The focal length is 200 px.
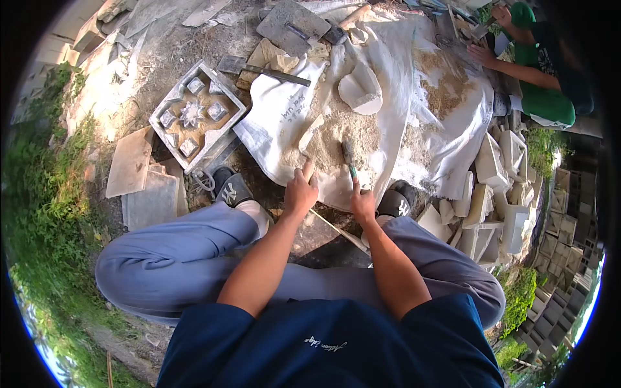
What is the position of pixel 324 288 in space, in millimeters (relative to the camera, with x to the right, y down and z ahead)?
(40, 197, 419)

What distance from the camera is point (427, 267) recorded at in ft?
1.387

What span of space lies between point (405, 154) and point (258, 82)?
1.681 ft

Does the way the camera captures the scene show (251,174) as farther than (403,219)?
Yes

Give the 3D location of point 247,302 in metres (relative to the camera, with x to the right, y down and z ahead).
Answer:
(-0.096, 0.164, 0.284)

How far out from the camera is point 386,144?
594mm

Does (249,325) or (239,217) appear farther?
(239,217)

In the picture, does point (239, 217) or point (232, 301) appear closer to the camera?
point (232, 301)

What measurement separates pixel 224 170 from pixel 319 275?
397mm

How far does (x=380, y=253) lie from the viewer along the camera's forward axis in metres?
0.415

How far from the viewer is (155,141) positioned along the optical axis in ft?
1.822

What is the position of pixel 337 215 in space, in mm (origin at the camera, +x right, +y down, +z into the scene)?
(100, 47, 627)

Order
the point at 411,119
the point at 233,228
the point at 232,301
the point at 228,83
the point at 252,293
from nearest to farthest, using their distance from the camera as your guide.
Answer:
the point at 232,301
the point at 252,293
the point at 233,228
the point at 228,83
the point at 411,119

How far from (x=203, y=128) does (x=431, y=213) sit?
80.1 centimetres

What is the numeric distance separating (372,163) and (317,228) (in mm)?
275

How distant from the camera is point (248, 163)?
23.50 inches

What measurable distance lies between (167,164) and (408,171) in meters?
0.821

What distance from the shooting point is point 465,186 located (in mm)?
571

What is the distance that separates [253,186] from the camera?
2.011 ft

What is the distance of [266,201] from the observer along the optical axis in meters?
0.614

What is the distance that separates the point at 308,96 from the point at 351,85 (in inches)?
5.44

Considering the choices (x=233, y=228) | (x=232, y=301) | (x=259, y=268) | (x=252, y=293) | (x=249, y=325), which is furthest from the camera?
(x=233, y=228)

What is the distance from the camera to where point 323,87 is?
55.2cm
